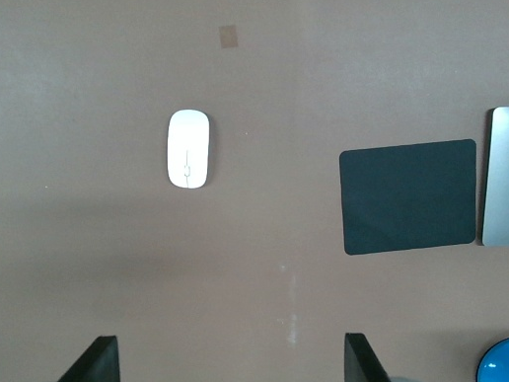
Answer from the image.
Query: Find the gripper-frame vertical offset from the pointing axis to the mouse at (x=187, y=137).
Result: up: 0.112 meters
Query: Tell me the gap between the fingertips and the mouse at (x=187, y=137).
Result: around 0.416 meters
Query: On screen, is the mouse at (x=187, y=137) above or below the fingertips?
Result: above
